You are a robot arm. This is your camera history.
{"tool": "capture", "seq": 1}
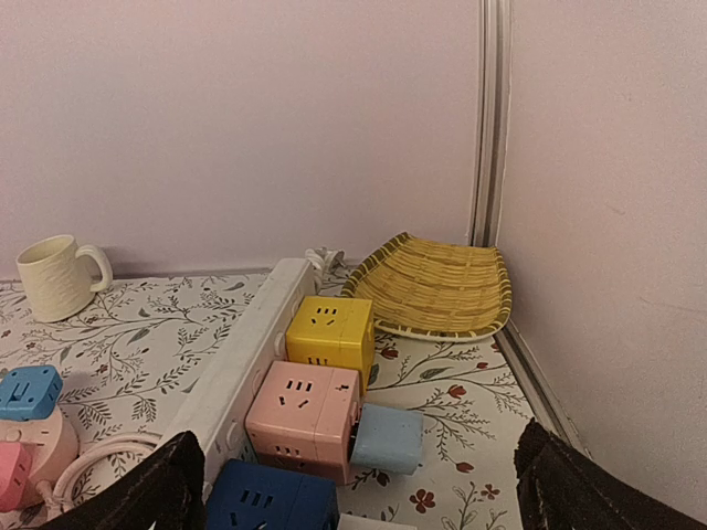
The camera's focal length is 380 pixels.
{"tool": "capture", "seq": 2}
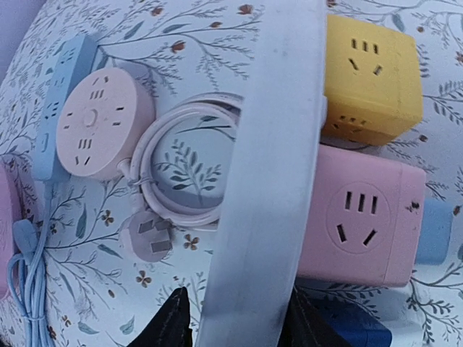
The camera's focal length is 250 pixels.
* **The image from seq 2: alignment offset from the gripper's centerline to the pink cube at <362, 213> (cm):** right 5.6, up 2.9
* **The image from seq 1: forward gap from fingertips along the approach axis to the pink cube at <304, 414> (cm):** 8.7
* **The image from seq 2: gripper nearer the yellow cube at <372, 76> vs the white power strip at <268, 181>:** white power strip
